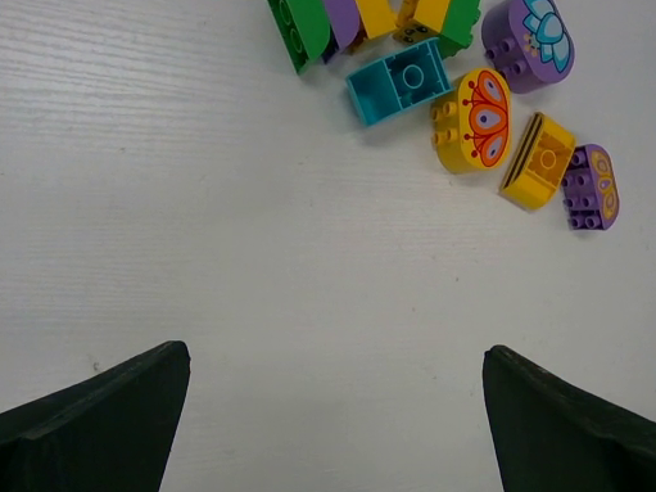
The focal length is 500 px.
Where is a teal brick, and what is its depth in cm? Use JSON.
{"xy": [394, 81], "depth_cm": 29.2}
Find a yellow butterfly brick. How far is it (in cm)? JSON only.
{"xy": [474, 114], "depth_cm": 31.2}
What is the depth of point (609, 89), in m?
0.381
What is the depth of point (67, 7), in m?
0.261
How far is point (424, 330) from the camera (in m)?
0.355
